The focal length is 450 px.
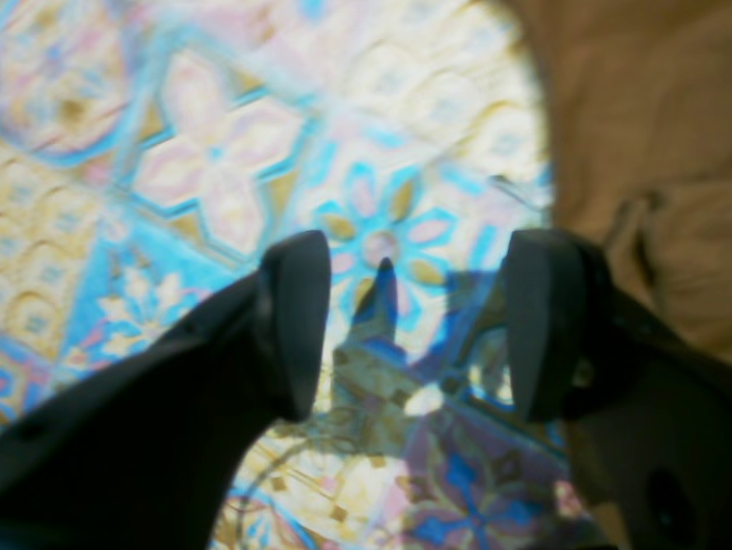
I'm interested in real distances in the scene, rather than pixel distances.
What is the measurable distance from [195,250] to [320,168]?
74 mm

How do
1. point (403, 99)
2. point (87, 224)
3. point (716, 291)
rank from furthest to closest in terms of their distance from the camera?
point (87, 224)
point (403, 99)
point (716, 291)

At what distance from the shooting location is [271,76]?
0.672 feet

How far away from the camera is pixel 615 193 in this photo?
16.8cm

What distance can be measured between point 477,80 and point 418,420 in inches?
5.89

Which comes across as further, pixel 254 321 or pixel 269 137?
pixel 269 137

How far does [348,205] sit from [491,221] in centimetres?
6.3

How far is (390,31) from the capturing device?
187 millimetres

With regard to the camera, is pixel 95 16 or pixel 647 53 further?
pixel 95 16

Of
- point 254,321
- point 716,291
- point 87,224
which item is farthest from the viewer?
point 87,224

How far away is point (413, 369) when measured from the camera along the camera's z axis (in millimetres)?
202

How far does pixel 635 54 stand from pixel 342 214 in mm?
133

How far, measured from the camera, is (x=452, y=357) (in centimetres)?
19.6

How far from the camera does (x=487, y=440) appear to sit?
19.5 centimetres

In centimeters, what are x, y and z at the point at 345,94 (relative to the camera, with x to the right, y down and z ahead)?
(-0.8, -7.7, 19.6)

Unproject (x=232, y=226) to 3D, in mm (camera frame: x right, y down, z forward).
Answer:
(-60, -22, 219)

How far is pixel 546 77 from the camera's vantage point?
0.558 ft

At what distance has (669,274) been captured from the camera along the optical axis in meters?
0.156

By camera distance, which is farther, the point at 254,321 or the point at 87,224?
the point at 87,224

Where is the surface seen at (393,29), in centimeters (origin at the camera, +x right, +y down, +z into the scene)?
(1.2, -10.1, 18.7)

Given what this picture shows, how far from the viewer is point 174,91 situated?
219mm

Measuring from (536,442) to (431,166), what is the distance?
0.129m

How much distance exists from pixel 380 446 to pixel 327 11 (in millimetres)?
193
